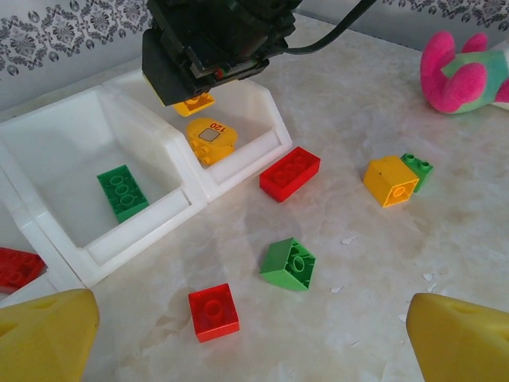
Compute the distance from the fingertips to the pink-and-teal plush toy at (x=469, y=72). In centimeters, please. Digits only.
41
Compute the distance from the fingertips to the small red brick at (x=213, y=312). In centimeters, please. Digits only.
15
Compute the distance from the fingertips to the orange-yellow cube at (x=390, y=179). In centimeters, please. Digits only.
25
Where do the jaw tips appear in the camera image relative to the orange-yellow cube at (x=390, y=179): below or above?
below
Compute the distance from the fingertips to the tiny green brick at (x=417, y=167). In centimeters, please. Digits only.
29
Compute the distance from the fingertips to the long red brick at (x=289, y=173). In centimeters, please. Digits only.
24
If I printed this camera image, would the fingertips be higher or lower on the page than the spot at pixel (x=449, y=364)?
higher
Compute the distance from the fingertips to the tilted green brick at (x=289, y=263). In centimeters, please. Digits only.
17
